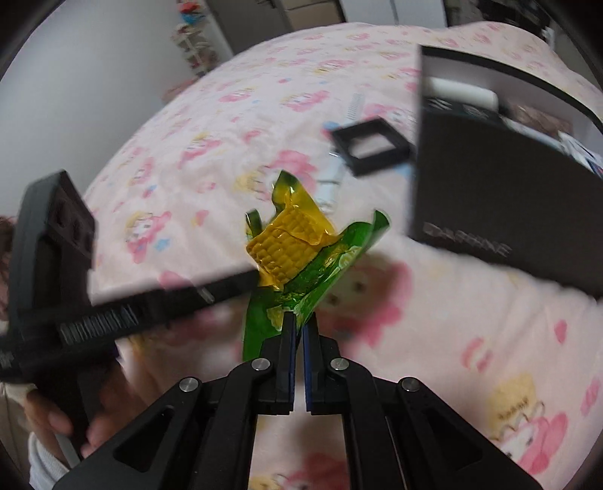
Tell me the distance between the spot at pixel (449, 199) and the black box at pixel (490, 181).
3.2 cm
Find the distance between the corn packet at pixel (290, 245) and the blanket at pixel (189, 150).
32.5 cm
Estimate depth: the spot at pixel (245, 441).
4.6 cm
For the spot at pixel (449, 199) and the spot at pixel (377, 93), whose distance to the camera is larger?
the spot at pixel (377, 93)
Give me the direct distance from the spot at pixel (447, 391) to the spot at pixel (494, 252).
10.4 cm
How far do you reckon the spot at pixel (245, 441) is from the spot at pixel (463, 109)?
31.2 cm
